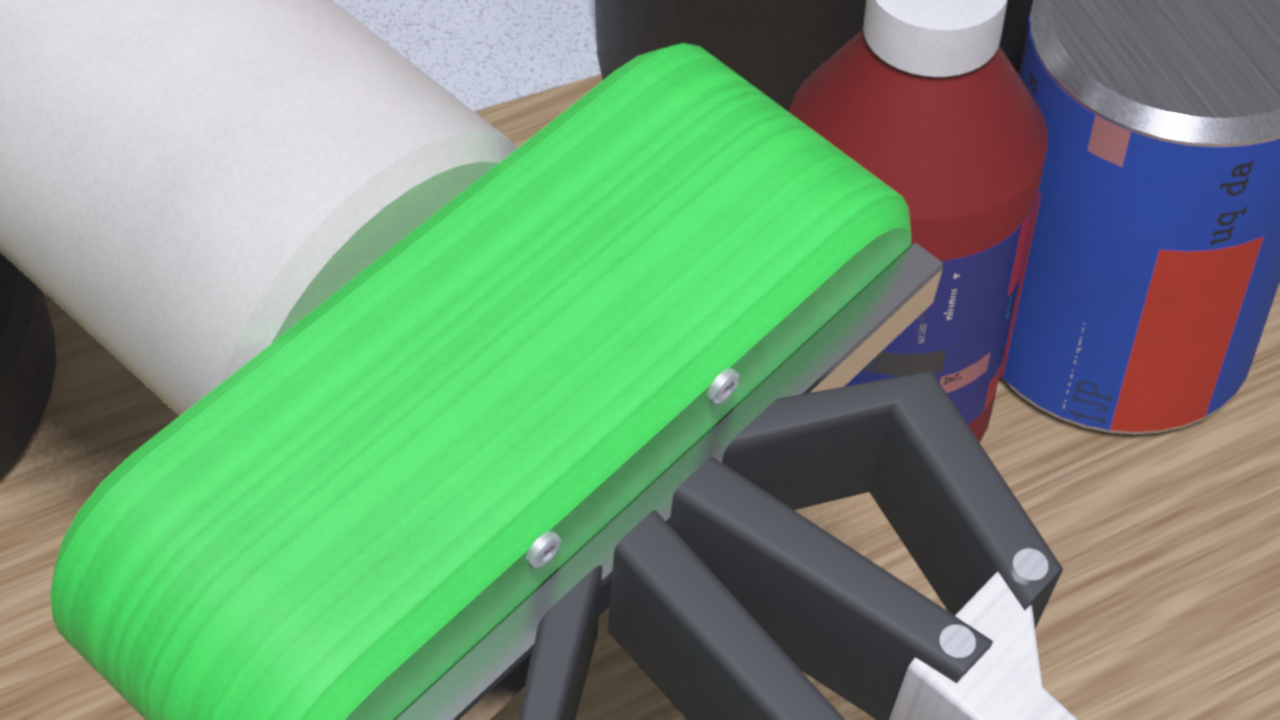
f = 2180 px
distance from camera to pixel (x=518, y=491)?
[A] 113 mm
[B] 176 mm
[C] 273 mm
C
What depth does the camera see pixel (x=789, y=179) at?
[A] 90 mm
[B] 165 mm
[C] 302 mm
C
Compute the depth of pixel (x=112, y=67) in camera coordinates.
[A] 296 mm
[B] 157 mm
A
Could you estimate how far pixel (x=34, y=223) is from the camera?
[A] 304 mm
[B] 141 mm
[C] 66 mm
A
How far back from the lens is pixel (x=969, y=15)?
[A] 248 mm
[B] 463 mm
B
Is pixel (x=350, y=3) nearer to the camera than pixel (x=971, y=248), or the other way round?
[A] pixel (x=350, y=3)
[B] pixel (x=971, y=248)
B
